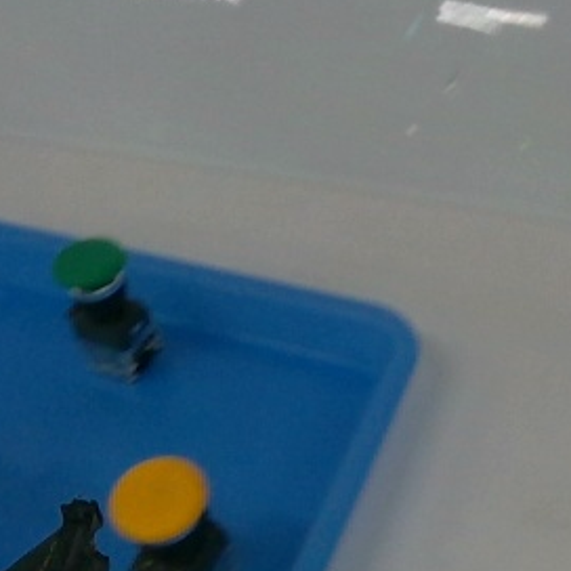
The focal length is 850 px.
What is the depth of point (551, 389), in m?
0.457
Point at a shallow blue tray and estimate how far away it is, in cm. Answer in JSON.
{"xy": [273, 385], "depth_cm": 46.3}
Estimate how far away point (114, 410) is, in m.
0.456
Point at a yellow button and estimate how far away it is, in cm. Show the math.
Position in the image: (160, 498)
Opposite edges: (110, 500), (206, 500)
Apparent span = 206 - 110 = 96 px
Real span ≈ 3.8 cm
Depth = focal length * real span / apparent span = 850 * 3.8 / 96 = 33.6 cm
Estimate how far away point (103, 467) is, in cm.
43.0
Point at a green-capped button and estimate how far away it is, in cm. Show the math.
Position in the image: (91, 263)
Opposite edges: (55, 264), (124, 264)
Apparent span = 124 - 55 = 69 px
Real span ≈ 3.6 cm
Depth = focal length * real span / apparent span = 850 * 3.6 / 69 = 44.3 cm
